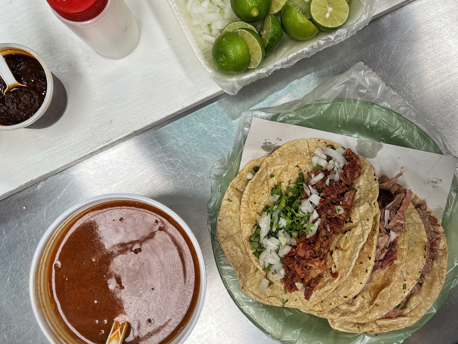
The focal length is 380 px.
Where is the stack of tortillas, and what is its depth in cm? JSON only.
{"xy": [345, 252], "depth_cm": 31.8}
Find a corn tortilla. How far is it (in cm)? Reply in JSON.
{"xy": [352, 224], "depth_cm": 32.2}
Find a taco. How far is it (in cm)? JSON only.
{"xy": [308, 216], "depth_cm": 34.2}
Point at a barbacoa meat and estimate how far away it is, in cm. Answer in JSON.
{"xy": [326, 230], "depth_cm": 33.1}
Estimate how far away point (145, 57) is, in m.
0.375
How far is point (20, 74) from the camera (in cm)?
32.9
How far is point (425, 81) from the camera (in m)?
0.406
